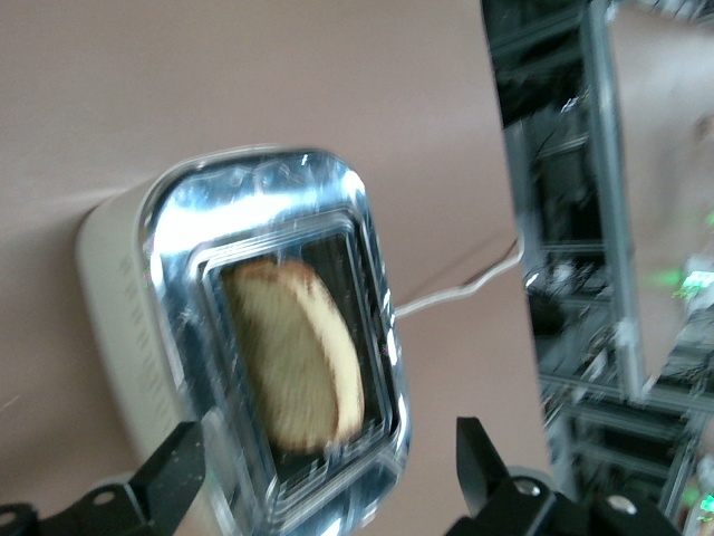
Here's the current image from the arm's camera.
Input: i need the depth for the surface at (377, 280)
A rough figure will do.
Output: About 12 in
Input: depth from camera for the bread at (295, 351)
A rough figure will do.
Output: About 9 in
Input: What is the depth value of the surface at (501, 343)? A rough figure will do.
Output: About 29 in
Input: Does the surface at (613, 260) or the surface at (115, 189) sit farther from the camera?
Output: The surface at (613, 260)
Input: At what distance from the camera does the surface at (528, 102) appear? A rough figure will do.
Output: About 53 in
